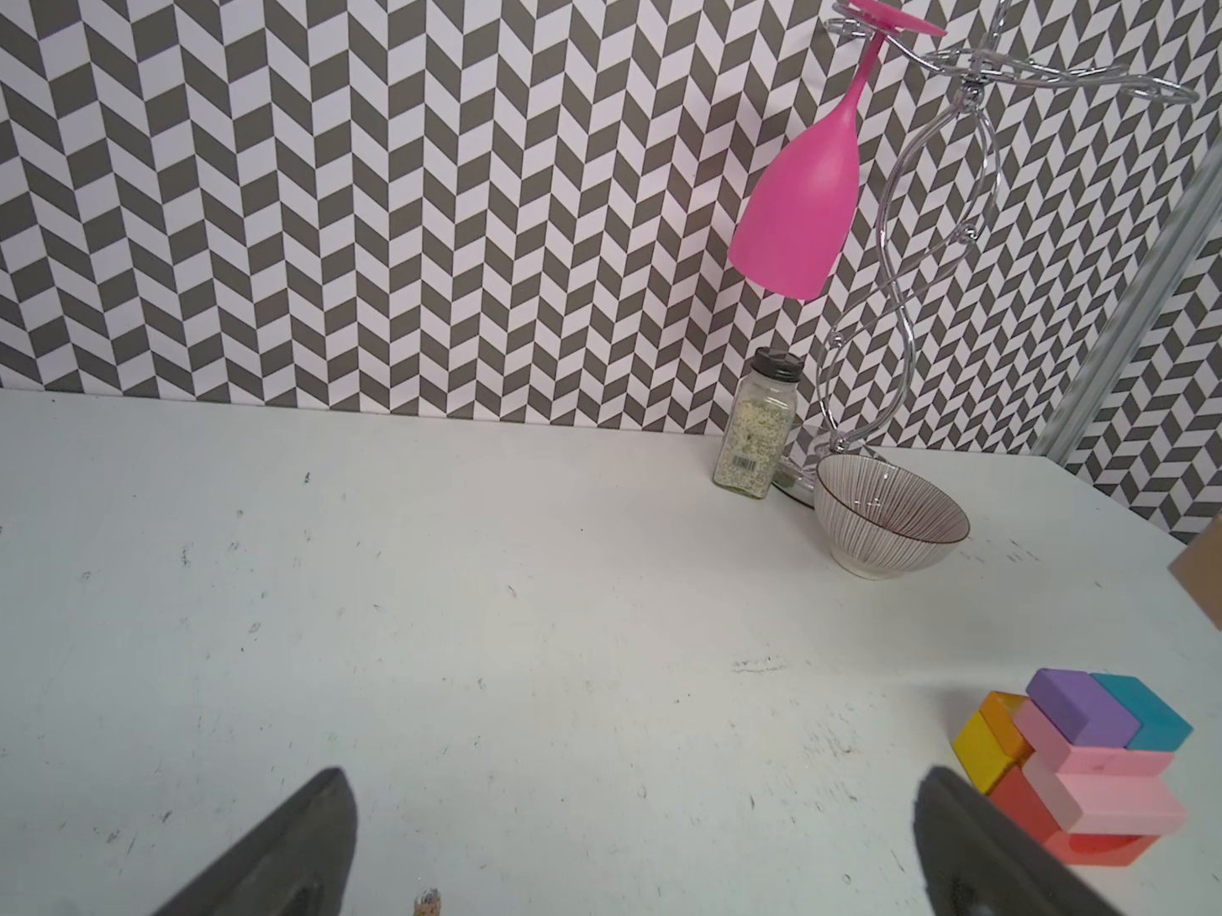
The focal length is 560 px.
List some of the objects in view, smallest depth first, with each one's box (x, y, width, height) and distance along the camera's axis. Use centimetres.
1. pink block: [1022, 753, 166, 83], 25.0 cm
2. teal block: [1093, 673, 100, 79], 25.4 cm
3. purple block: [1027, 668, 113, 80], 25.5 cm
4. pink block: [1014, 699, 161, 77], 26.5 cm
5. yellow block: [979, 692, 54, 71], 29.6 cm
6. yellow block: [953, 712, 62, 83], 30.1 cm
7. glass jar: [713, 347, 90, 151], 46.9 cm
8. striped bowl: [814, 454, 156, 125], 47.3 cm

